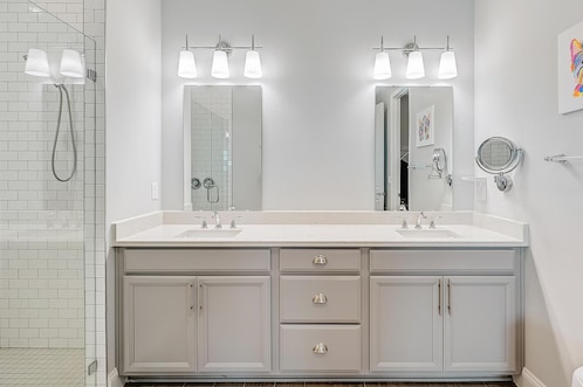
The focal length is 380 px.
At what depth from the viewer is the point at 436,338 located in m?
2.15

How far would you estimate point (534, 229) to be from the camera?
2.00m

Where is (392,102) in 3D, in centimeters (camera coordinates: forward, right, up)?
(275, 76, 68)

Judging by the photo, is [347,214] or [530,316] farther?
[347,214]

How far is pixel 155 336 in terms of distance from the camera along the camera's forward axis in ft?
7.40

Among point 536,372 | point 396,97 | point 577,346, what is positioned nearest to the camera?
point 577,346

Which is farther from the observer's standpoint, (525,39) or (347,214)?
(347,214)

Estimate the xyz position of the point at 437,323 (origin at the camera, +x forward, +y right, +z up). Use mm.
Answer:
(2144, 833, -736)

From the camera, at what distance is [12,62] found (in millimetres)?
1934

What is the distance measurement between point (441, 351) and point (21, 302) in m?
2.29

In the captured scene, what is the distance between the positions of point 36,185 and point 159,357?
1.13m

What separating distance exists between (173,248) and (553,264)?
2018 mm

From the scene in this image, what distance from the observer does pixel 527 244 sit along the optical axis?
205cm

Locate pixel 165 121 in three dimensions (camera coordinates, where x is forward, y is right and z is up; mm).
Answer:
(2852, -916, 539)

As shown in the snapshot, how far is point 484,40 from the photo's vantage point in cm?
252

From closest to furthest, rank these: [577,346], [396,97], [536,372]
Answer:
[577,346]
[536,372]
[396,97]

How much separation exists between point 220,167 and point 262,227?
1.79ft

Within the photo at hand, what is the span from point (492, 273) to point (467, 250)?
0.19 metres

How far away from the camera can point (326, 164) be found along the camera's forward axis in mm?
2803

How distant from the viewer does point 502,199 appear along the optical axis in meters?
2.30

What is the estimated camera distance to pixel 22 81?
1.96 metres

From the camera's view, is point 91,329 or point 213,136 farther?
point 213,136

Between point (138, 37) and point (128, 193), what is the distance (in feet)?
3.27
